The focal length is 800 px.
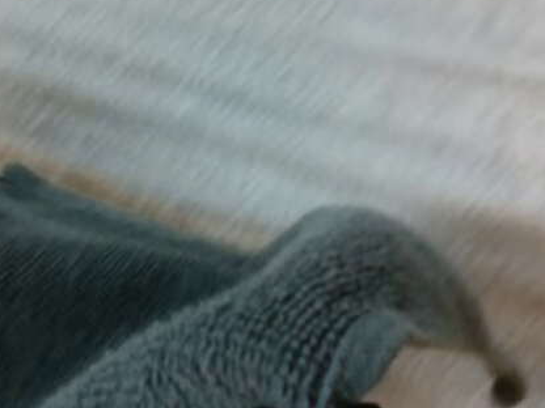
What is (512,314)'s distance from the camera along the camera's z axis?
408 mm

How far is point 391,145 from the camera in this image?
0.443 m

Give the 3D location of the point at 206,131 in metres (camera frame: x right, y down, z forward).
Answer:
(-0.040, -0.044, 0.488)

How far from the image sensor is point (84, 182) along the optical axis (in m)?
0.515

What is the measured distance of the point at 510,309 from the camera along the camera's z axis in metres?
0.409

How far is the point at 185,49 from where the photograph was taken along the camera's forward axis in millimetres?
499

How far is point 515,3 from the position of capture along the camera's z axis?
42.5 cm

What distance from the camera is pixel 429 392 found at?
1.379ft

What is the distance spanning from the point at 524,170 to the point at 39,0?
0.337 meters

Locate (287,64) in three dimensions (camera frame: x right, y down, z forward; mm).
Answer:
(9, -82, 471)

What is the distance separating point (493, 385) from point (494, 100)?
0.488ft

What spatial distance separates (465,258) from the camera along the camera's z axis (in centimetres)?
41.9

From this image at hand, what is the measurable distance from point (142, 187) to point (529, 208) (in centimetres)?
23.2

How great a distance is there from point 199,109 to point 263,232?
0.291 feet

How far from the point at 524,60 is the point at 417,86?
0.057 m

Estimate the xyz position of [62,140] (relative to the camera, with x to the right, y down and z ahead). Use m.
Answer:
(-0.138, -0.042, 0.527)

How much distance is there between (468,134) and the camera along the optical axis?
0.427 meters

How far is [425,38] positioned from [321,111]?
7.0cm
